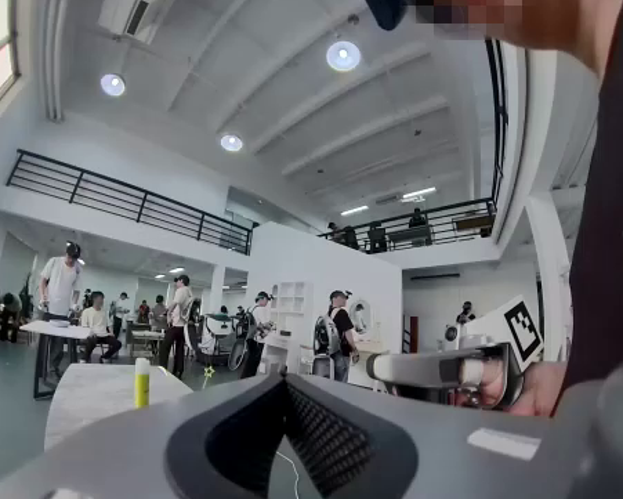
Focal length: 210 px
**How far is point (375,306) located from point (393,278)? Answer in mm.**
approximately 524 mm

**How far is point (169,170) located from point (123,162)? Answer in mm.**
approximately 1107 mm

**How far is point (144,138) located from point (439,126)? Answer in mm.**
approximately 7571 mm

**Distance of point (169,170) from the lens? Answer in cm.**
approximately 432.3 cm

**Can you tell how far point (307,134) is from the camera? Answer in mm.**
approximately 5904 mm

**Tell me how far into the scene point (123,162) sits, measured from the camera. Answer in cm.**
approximately 344.2 cm

